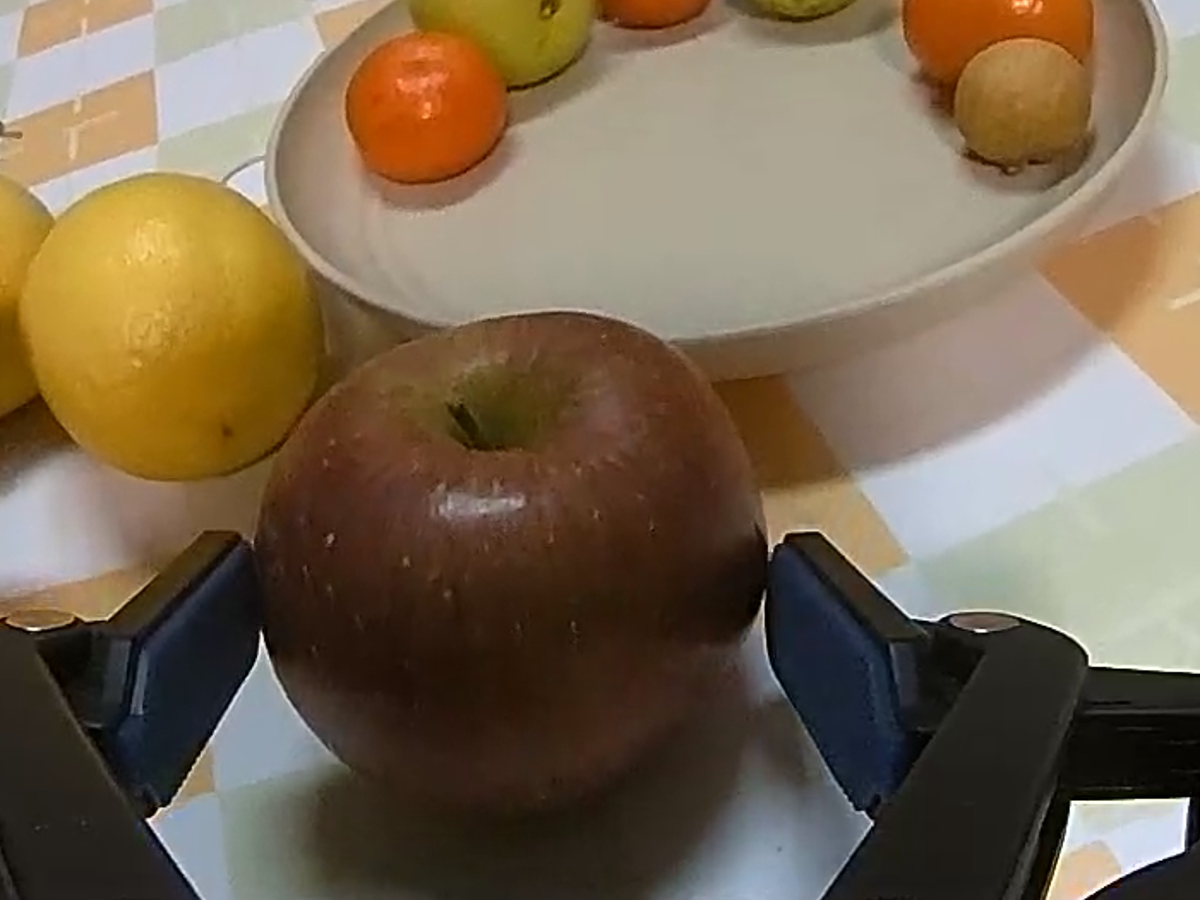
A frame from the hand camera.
In terms of actual size, which is smaller: the large red apple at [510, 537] or the small tan round fruit at [1024, 96]? Answer: small tan round fruit
Compared with the large red apple, which side is the beige round plate at [758, 189] on in the image, left or right? Answer: right
Where the small tan round fruit at [1024, 96] currently is, that's where the beige round plate at [758, 189] should go; what's the move in the camera's left/right, up/down and forward/back directions? Report lengths in centimeters. Answer: right: 5.0, up: 1.7, back: 2.9
What depth direction, closer to the camera or farther from it, takes the beige round plate at [758, 189] to the large red apple? Answer: closer
Looking from the large red apple in the image, is the small tan round fruit at [1024, 96] up or down? Answer: up
